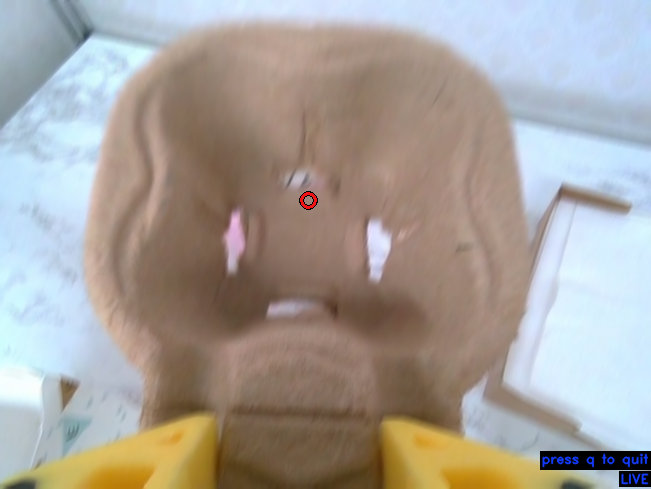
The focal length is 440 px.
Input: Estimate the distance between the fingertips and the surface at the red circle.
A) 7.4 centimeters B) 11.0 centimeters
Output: A
